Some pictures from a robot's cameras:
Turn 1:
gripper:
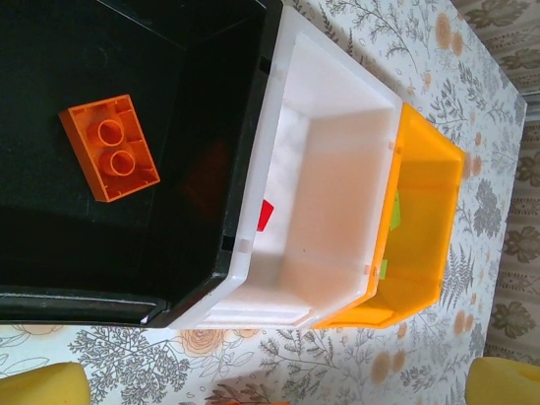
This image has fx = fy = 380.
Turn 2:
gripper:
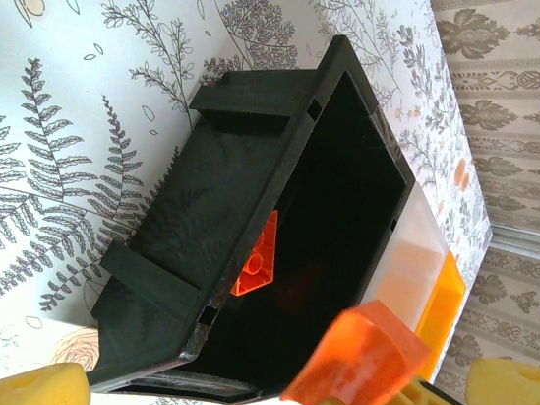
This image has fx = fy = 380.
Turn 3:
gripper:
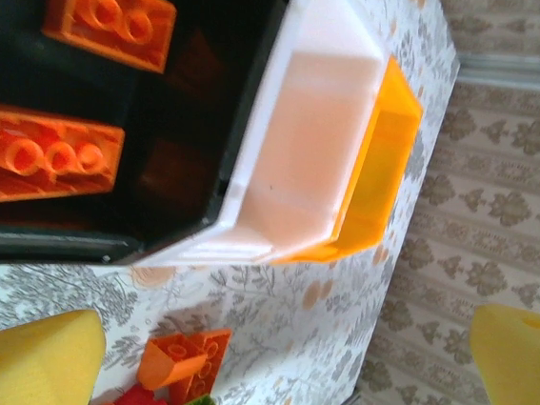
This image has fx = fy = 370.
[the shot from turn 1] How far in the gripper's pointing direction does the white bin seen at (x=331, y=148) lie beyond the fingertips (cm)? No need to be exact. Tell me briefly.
Estimated 23 cm.
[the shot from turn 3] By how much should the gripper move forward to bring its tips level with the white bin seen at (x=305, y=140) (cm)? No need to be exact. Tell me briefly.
Looks like 19 cm.
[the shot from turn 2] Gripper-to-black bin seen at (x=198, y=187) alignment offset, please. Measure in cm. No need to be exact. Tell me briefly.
4 cm to the left and 1 cm up, roughly.
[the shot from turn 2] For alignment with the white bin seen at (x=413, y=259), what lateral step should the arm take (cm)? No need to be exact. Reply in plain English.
Roughly 12 cm to the right for the white bin seen at (x=413, y=259).
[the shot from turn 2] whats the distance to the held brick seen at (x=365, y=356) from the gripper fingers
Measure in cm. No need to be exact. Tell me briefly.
6 cm.
